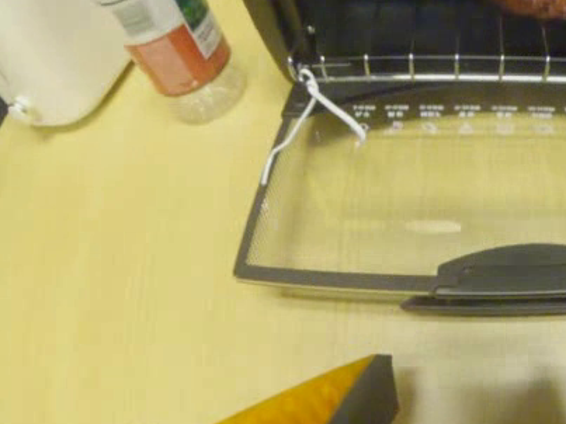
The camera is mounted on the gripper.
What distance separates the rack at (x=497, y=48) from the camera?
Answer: Close to 21.8 cm.
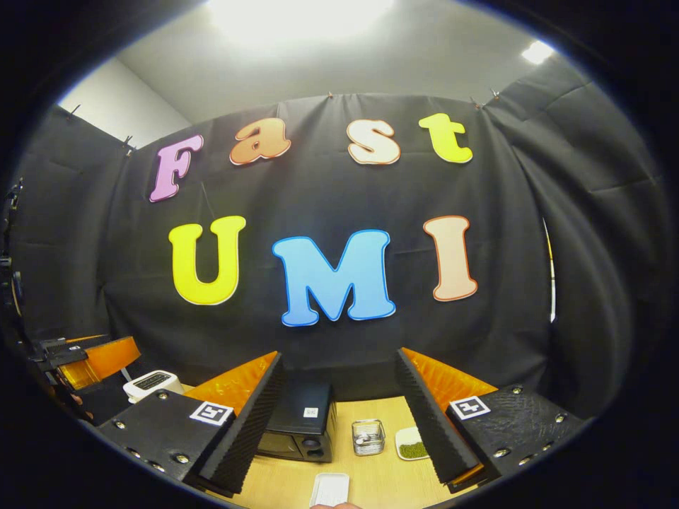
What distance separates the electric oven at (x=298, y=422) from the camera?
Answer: Close to 35.1 cm.
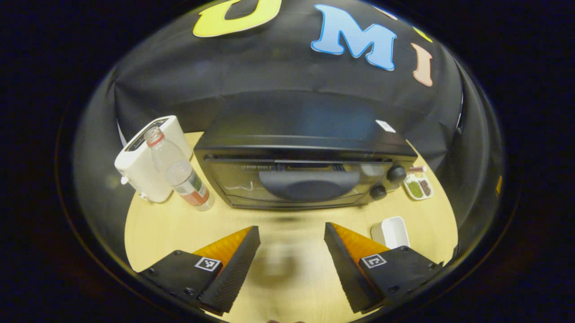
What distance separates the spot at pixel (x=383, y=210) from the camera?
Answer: Close to 27.4 cm.
